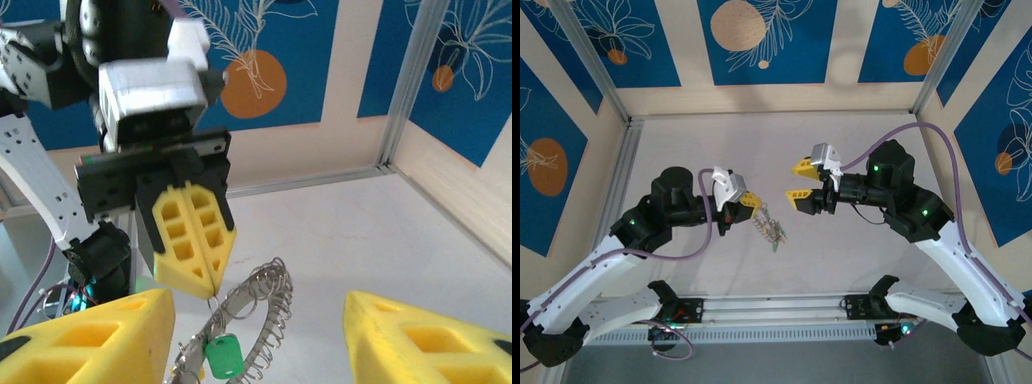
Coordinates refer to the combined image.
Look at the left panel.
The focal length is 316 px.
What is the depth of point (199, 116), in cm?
15.9
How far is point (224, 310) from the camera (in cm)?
18.0
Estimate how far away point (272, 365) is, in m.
0.47
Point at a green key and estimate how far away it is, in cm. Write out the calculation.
Position in the image: (221, 356)
Edge pixels: (209, 362), (240, 352)
Apparent size = √((240 - 209)² + (362 - 352)²) = 33 px
True size ≈ 1.9 cm
Depth = focal length × true size / apparent size = 316 × 1.9 / 33 = 18.2 cm
